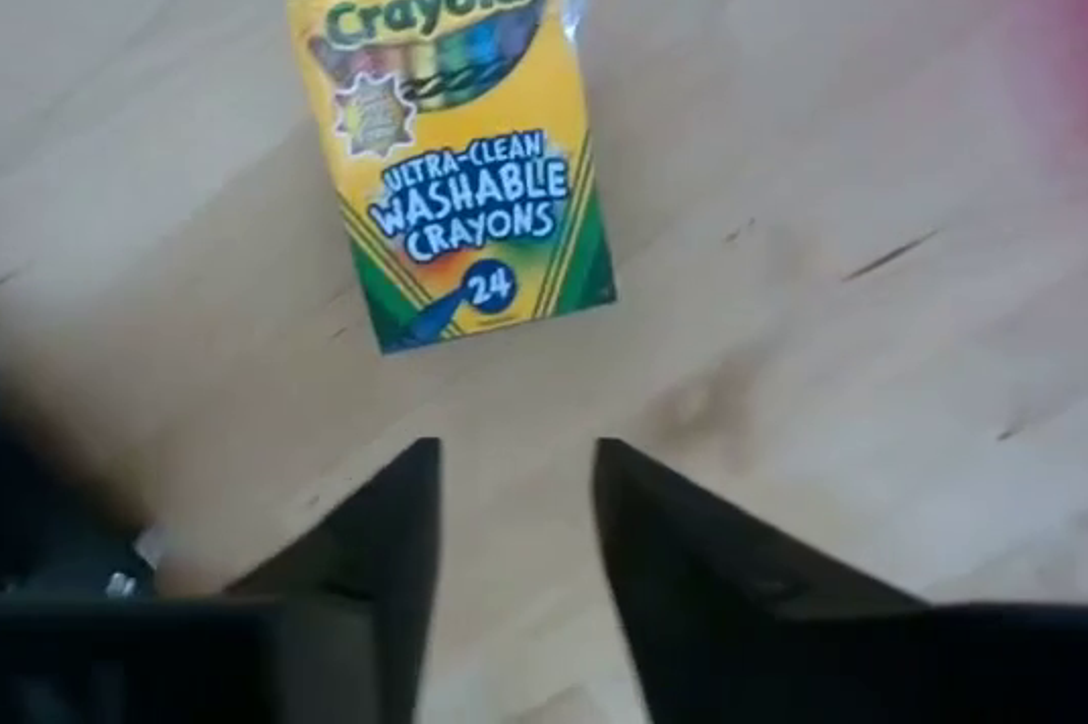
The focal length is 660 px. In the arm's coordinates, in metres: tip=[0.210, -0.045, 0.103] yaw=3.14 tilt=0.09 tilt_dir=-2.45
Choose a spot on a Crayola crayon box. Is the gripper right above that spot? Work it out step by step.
Crayola crayon box: at (442, 70)
Where the gripper would land: (471, 343)
Error right in the image ~ -0.007 m
Error up in the image ~ 0.074 m
Image right, in the arm's axes = (cos(yaw), sin(yaw)) = (cos(3.14), sin(3.14)) = (-1.000, 0.002)
Image up, in the arm's axes = (-sin(yaw), cos(yaw)) = (-0.002, -1.000)
Move = error right * image right + error up * image up = -0.007 * (-1.000, 0.002) + 0.074 * (-0.002, -1.000) = (0.007, -0.074) m
Goal = tip + move = (0.210, -0.045) + (0.007, -0.074) = (0.217, -0.119) m
Distance to move = sqrt(0.007**2 + (-0.074)**2) = 0.074 m
Lined up (within 0.02 m)? 0.074 >= 0.02, so no
